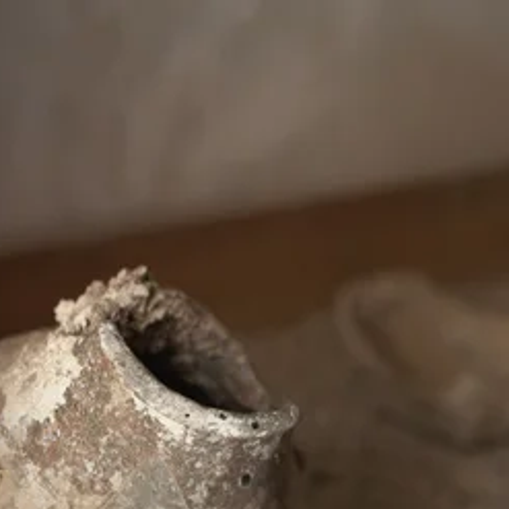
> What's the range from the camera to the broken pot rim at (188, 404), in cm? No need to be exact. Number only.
73
